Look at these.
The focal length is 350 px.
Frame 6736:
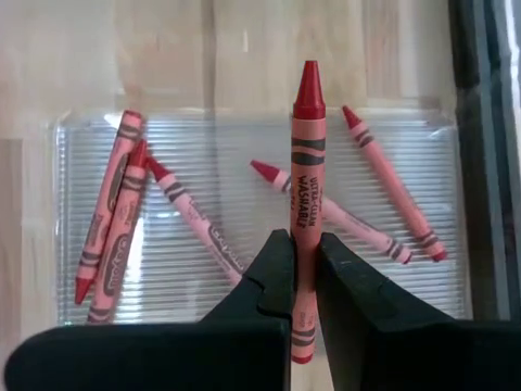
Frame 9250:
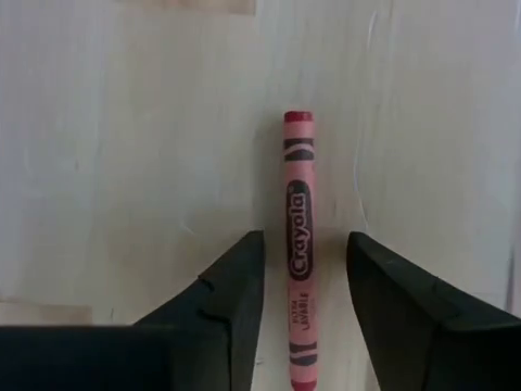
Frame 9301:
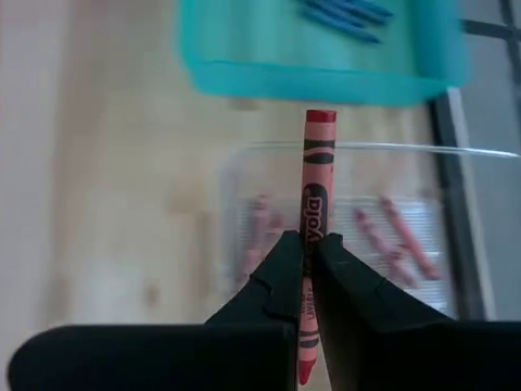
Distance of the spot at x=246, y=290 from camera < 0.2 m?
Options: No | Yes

Yes

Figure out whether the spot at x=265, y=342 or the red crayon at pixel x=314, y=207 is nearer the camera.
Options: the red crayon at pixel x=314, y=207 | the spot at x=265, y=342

the spot at x=265, y=342

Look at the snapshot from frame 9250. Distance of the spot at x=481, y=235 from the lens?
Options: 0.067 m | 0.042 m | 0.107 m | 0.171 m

0.107 m

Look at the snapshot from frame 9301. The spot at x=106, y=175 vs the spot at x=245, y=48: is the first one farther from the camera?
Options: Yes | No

No

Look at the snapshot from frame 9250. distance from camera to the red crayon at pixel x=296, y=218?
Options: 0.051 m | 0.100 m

0.100 m

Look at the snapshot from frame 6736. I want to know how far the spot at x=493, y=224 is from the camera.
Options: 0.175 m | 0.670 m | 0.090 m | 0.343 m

0.175 m

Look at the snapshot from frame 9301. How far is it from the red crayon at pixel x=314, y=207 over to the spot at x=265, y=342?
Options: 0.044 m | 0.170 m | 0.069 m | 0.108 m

0.069 m

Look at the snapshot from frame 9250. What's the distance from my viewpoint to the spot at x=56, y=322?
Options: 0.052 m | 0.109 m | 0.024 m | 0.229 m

0.109 m

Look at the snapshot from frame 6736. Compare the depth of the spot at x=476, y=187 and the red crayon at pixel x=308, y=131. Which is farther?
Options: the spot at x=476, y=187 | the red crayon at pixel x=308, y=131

the spot at x=476, y=187

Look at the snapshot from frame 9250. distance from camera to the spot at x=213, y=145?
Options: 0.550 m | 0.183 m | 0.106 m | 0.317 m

0.106 m

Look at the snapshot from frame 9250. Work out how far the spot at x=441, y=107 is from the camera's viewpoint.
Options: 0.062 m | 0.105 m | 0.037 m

0.105 m

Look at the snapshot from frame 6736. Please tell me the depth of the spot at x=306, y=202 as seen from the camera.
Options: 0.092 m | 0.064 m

0.092 m

